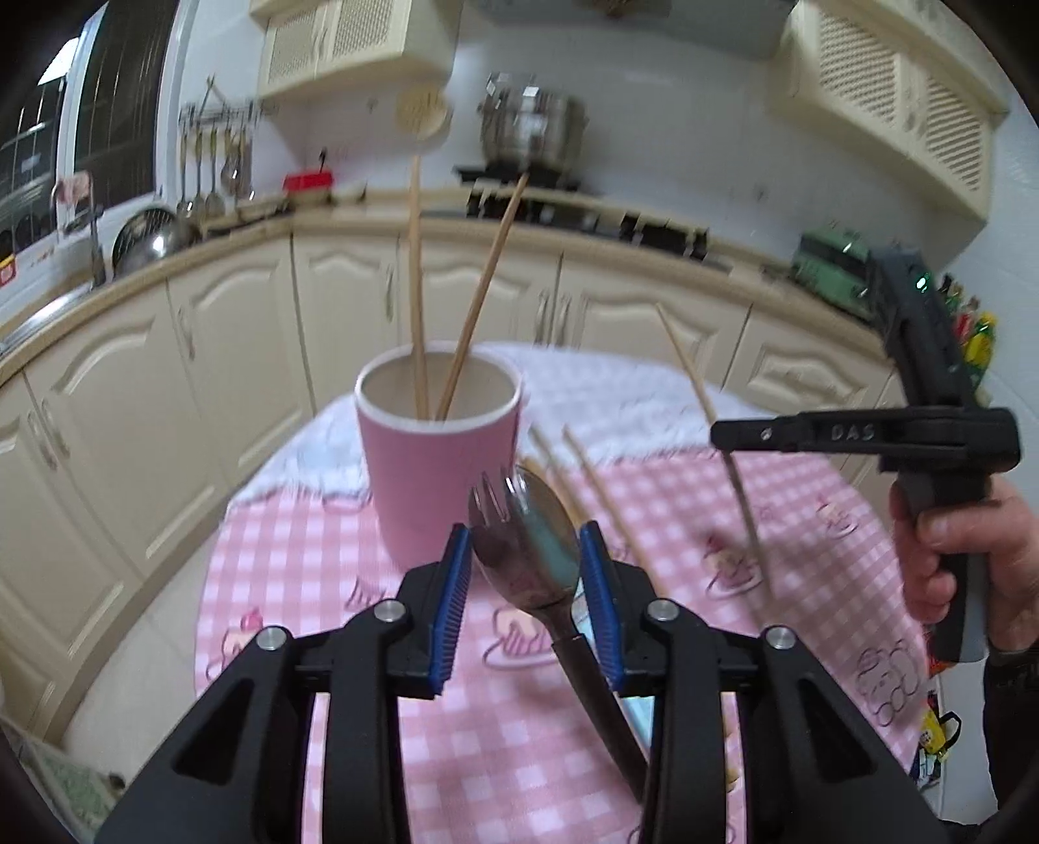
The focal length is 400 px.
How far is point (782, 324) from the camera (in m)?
0.676
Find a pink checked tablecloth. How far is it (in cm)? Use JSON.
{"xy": [520, 746], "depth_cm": 14.4}
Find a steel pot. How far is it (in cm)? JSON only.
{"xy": [529, 126], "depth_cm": 77.8}
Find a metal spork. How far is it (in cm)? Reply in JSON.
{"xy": [526, 539], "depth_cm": 12.0}
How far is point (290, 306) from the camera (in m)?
1.038
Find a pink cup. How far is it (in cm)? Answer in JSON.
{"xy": [437, 447], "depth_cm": 16.0}
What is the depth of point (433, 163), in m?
1.219
